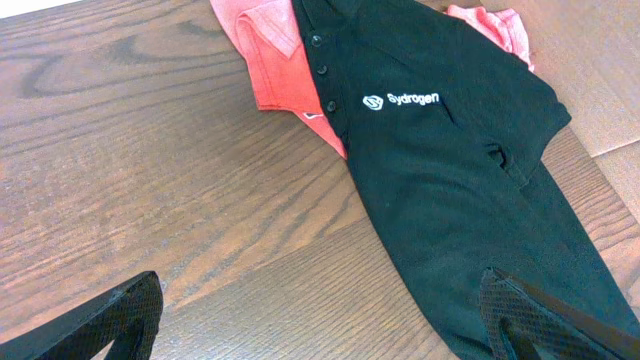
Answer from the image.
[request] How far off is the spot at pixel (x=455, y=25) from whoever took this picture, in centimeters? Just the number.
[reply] 39.2
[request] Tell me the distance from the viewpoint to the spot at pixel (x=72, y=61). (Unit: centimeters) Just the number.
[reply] 33.4
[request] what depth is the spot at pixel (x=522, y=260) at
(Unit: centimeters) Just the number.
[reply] 32.7
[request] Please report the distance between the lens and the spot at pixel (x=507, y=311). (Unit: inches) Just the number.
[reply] 3.1
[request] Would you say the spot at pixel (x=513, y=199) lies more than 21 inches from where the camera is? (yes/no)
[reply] no
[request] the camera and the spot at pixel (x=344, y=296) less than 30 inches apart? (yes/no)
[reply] yes
